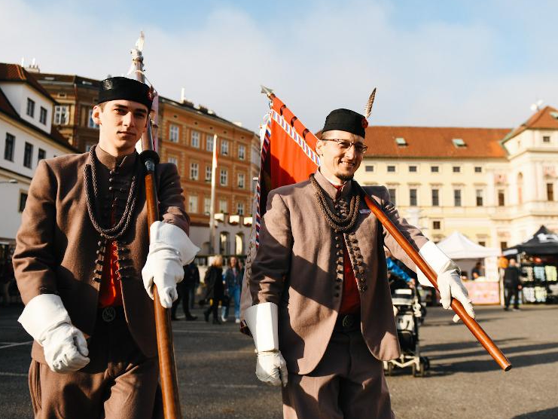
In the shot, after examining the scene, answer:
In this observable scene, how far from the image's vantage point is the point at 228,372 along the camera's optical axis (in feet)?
23.9

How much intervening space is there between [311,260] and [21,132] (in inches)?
1285

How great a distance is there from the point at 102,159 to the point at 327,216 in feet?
3.55

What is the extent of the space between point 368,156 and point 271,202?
2390 inches

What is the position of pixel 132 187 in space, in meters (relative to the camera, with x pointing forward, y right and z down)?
(2.47, -0.65, -0.10)

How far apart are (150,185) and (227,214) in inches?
2117

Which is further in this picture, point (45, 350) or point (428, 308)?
point (428, 308)

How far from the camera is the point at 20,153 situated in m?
31.4

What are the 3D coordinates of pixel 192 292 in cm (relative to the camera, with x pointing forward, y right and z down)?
(1889, -294, 284)

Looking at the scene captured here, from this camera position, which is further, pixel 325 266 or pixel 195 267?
pixel 195 267

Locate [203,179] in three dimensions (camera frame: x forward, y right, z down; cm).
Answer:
(5586, -764, -306)

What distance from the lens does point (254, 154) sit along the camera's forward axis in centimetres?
6232

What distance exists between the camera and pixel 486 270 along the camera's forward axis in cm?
2459

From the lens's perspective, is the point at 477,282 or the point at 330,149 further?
the point at 477,282

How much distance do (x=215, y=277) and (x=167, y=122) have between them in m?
39.8

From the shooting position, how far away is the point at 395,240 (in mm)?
2587

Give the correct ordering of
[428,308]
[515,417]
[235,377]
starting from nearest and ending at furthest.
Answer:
[515,417] < [235,377] < [428,308]

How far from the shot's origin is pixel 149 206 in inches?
91.6

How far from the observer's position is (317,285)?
2.54 metres

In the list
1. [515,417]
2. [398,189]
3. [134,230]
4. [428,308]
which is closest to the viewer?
[134,230]

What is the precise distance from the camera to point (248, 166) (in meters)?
60.7

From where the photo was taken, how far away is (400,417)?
5078mm

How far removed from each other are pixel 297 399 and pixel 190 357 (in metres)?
6.33
